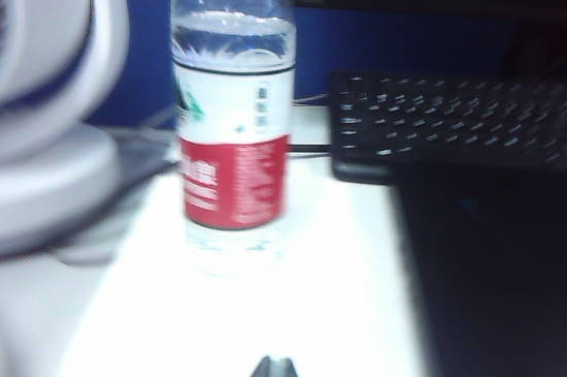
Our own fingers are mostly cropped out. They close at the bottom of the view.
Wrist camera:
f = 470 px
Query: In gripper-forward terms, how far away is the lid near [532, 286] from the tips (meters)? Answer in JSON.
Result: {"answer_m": 0.146}
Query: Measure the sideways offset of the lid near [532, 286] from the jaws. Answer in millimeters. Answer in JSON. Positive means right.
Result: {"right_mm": 130}
